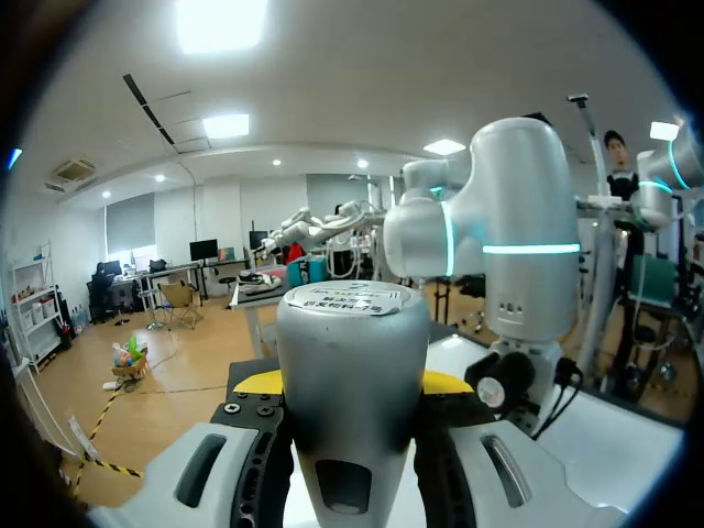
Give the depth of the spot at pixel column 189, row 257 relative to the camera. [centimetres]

The range from the camera to the spot at pixel column 189, row 257 is 391.8 centimetres.

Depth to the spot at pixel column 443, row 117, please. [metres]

The camera sees the spot at pixel column 443, row 117 at a depth of 2.534 metres.

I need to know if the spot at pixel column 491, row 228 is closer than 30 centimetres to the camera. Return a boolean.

True

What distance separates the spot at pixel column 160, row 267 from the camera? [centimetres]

The spot at pixel column 160, row 267 is at a depth of 337.9 centimetres.

